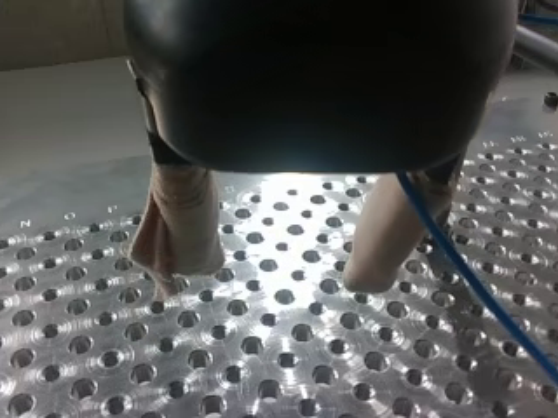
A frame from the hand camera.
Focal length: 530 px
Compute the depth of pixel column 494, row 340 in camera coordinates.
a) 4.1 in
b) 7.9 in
b)

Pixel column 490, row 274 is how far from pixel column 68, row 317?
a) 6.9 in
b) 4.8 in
a)

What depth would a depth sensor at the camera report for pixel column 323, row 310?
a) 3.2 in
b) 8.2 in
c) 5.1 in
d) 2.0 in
b)

